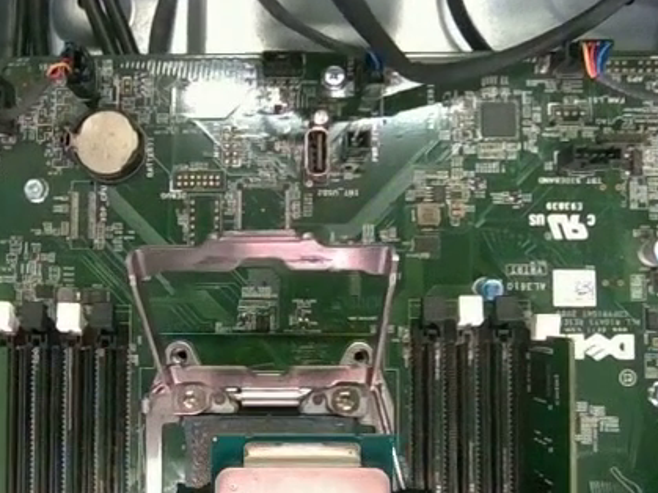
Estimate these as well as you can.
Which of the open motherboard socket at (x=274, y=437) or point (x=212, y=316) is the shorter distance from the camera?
open motherboard socket at (x=274, y=437)
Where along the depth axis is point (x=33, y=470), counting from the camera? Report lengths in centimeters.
18.2
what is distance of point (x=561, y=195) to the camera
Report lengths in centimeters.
20.3
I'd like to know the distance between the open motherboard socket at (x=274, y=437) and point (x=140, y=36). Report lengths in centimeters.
14.7
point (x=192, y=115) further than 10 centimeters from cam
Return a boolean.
true
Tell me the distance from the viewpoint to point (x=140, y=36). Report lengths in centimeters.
21.5
